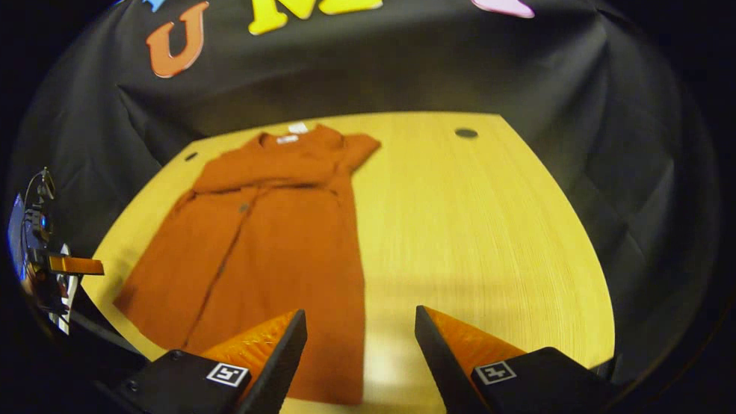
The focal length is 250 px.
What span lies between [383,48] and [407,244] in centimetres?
56.4

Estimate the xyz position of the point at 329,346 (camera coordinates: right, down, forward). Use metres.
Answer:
(-0.039, 0.167, 0.211)

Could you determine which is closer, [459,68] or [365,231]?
[365,231]

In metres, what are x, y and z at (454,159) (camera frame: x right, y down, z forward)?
(0.172, -0.107, 0.444)

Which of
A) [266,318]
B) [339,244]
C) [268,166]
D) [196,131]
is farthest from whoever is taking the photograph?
[196,131]

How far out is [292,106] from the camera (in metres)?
0.66

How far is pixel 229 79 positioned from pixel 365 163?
58.8 centimetres

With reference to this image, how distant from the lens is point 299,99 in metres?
0.64

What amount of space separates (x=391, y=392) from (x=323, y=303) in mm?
140

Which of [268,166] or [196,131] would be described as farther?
[196,131]

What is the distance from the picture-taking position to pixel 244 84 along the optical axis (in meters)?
0.59

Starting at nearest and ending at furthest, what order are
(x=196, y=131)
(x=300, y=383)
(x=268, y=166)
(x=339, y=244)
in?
(x=300, y=383)
(x=339, y=244)
(x=268, y=166)
(x=196, y=131)

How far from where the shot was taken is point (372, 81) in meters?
0.58

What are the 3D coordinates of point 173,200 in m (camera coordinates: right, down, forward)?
(-0.495, -0.023, 0.463)

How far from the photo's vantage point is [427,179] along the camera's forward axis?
406 mm

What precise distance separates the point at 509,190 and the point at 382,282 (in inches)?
10.95

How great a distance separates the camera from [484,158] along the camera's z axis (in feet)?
1.44

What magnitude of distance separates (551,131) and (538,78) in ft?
0.68

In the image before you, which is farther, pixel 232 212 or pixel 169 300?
pixel 232 212

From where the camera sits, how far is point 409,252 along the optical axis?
11.73 inches

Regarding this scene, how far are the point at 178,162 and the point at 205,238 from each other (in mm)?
575

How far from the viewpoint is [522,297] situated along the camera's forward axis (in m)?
0.22

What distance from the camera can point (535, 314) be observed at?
20.0 centimetres
